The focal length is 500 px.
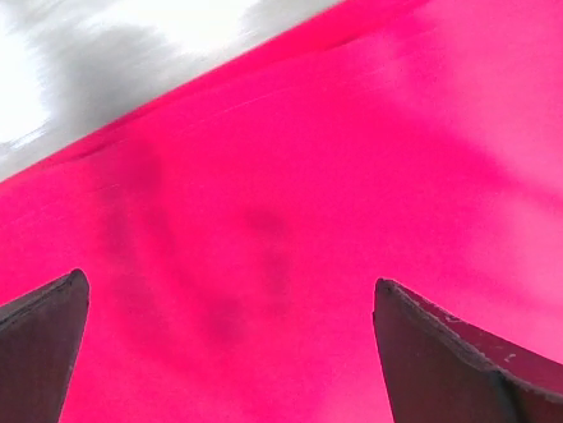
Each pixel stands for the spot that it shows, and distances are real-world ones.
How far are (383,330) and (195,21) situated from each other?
0.132 metres

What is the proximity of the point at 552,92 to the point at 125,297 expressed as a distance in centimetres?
21.9

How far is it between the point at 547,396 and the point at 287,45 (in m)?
0.167

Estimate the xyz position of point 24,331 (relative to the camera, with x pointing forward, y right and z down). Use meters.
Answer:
(0.105, -0.056, 0.026)

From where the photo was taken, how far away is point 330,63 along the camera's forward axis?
21.0cm

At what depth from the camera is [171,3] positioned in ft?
0.609

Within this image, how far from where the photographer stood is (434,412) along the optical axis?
10.1 cm

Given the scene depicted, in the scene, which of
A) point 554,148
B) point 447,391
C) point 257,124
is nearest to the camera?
point 447,391

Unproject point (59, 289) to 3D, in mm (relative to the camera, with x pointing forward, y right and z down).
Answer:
(125, -58, 20)

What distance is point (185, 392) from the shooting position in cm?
24.1

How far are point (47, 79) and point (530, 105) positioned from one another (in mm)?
212

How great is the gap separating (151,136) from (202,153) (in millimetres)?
22

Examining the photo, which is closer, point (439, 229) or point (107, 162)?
point (107, 162)

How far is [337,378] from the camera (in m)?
0.265

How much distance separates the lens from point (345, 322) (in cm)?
25.4

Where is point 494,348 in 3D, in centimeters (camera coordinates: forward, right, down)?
(9.4, 3.9, 2.5)

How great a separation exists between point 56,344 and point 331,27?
0.156 m

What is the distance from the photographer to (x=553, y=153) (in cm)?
25.5

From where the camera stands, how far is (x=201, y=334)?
0.765 ft

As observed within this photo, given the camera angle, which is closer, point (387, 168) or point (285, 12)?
point (285, 12)

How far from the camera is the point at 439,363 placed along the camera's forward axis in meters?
0.099

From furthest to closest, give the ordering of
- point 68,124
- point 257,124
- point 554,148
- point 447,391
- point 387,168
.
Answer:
1. point 554,148
2. point 387,168
3. point 257,124
4. point 68,124
5. point 447,391

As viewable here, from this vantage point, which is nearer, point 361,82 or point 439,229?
point 361,82
